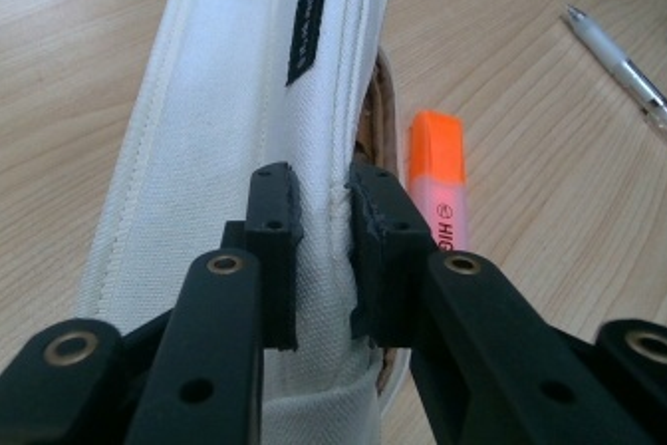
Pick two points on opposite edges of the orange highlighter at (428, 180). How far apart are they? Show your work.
Physical size ≈ 2.5 cm
Edges: (409, 181), (464, 179)
Size in the image = √((464 − 409)² + (181 − 179)²) = 55 px
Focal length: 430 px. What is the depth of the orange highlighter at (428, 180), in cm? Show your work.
Depth = focal length × physical size ÷ size in the image = 430 × 2.5 ÷ 55 = 19.5 cm
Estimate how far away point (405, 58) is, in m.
0.246
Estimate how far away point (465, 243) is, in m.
0.181
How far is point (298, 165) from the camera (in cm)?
11.9
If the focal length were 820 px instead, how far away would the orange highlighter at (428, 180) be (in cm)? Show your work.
Depth = focal length × physical size ÷ size in the image = 820 × 2.5 ÷ 55 = 37.3 cm
